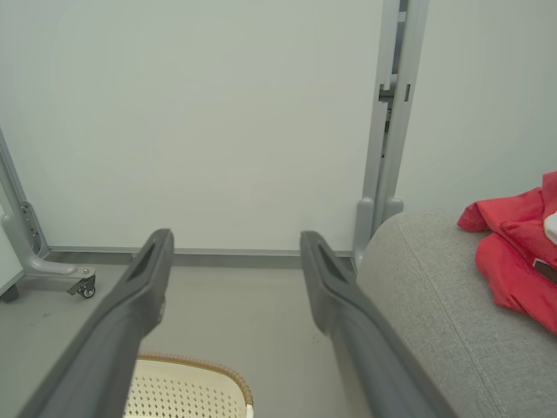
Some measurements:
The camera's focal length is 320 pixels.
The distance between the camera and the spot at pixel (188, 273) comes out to 896 mm.
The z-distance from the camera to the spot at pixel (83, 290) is 771 mm.
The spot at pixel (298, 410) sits 557 mm from the camera.
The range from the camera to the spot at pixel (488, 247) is 366 mm.
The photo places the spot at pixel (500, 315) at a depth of 320 mm.
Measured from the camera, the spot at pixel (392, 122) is 734 mm away.
